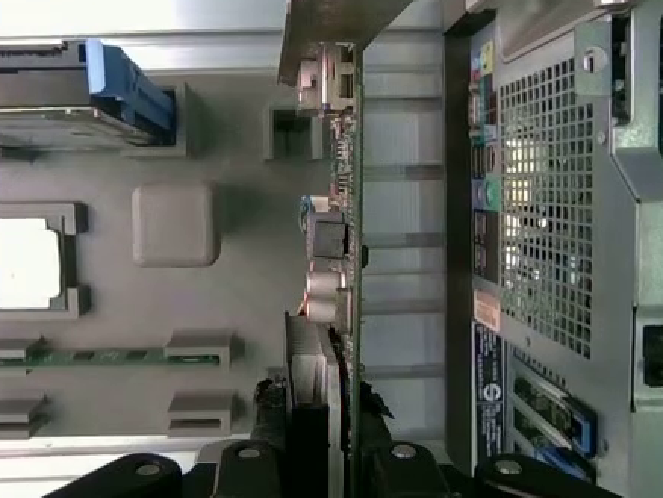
Input: Which is at less depth: point column 245, row 245 or the gpu at column 336, row 295?
Output: gpu at column 336, row 295
Input: Ranking point column 368, row 497 and point column 392, row 291 by distance from the camera, which comes out farther?
Output: point column 392, row 291
Input: How far away does point column 188, row 53 sit from the point where this was shot, in millimeters? Just the number.
Output: 333
Input: In this picture, how far from the camera is point column 129, row 421, in millimeters? Just the number.
Output: 343
Input: distance camera point column 64, row 109
I need it in millimeters. Just the number.
Output: 184
